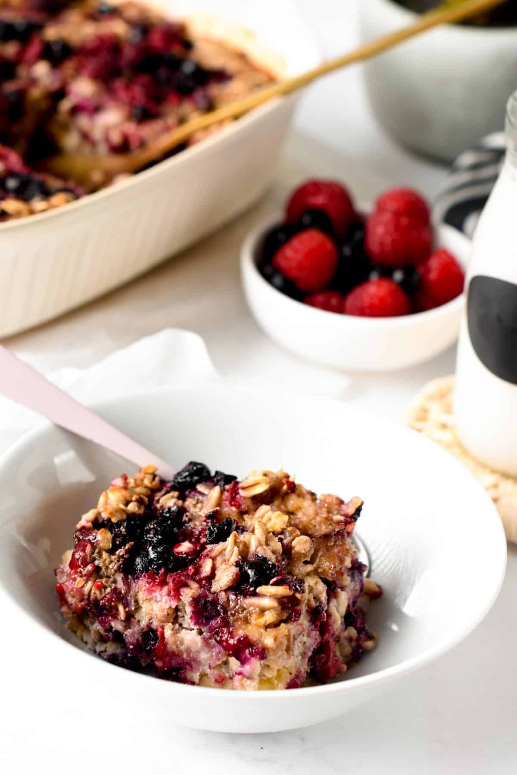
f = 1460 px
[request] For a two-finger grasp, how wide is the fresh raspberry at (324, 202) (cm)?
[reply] Around 2.6cm
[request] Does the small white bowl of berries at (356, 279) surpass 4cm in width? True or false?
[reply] True
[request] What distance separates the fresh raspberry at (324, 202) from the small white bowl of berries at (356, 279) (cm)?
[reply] Around 3.8cm
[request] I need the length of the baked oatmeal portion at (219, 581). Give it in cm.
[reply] Around 8.9cm
